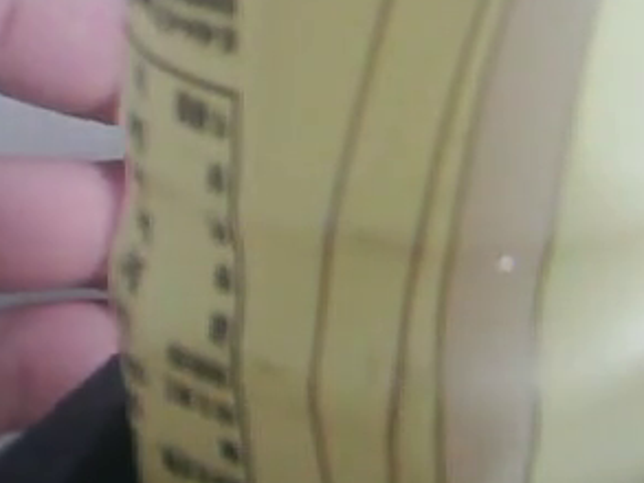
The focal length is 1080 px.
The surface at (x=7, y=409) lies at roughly 13.6cm from the camera.
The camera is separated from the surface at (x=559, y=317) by 7.2cm.
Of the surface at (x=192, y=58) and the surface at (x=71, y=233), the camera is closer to the surface at (x=192, y=58).
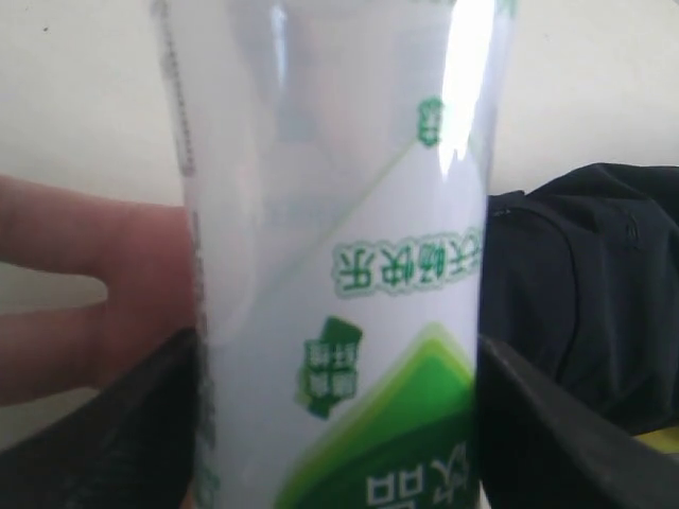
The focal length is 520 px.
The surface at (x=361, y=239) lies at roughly 7.8cm from the camera.
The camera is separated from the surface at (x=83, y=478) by 6.3cm.
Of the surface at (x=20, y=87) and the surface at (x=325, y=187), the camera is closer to the surface at (x=325, y=187).
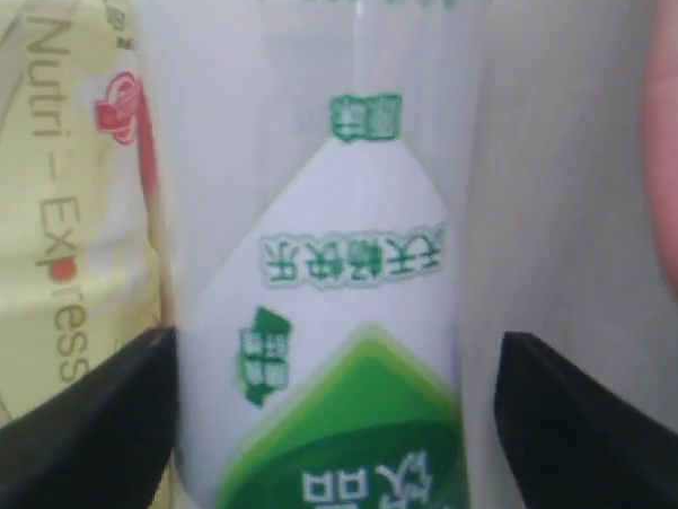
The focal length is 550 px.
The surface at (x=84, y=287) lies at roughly 12.6cm from the camera.
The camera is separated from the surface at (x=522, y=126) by 12.1cm.
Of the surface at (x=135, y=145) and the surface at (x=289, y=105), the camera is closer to the surface at (x=289, y=105).
